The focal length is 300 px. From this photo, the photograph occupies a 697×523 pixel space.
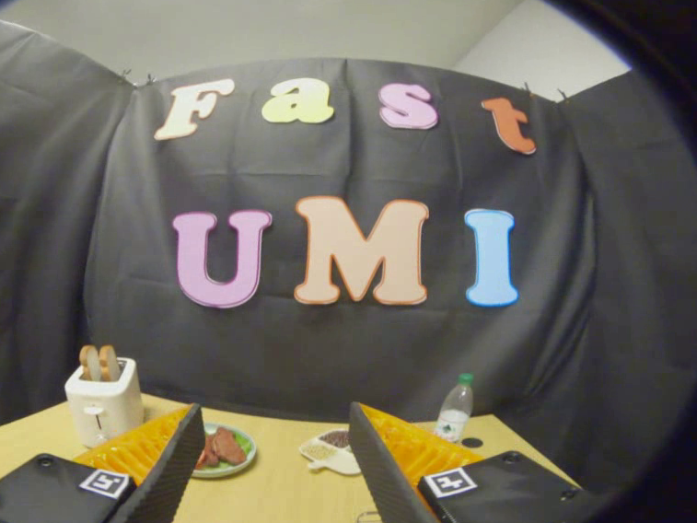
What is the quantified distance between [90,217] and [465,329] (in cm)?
134.4

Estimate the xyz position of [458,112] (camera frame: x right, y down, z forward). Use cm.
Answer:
(45.9, -65.8, 98.2)

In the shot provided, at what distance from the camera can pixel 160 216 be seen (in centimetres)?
83.6

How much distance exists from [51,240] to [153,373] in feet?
2.138

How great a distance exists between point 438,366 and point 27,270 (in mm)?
1357

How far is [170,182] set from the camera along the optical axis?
0.858 m

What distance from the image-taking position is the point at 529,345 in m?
0.803

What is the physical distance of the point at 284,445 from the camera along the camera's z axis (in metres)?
0.556

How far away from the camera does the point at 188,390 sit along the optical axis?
2.530 ft

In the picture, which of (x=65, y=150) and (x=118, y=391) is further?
(x=65, y=150)

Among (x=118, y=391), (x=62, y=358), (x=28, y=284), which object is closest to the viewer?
(x=118, y=391)

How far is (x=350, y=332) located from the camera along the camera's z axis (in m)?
0.820

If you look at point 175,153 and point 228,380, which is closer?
point 228,380

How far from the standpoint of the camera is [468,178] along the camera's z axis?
3.002 feet

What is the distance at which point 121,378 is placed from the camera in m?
0.422

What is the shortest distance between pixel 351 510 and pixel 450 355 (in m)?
0.573

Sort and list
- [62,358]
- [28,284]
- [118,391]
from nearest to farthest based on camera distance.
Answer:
[118,391]
[28,284]
[62,358]

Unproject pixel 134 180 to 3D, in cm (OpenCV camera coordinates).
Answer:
(-73.5, -35.9, 84.8)

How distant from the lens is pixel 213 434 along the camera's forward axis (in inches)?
19.75

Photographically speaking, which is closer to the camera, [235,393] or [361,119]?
[235,393]

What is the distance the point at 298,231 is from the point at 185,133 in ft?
2.047

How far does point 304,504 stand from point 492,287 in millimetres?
791

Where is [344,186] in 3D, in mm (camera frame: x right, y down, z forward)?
(-4, -258, 885)
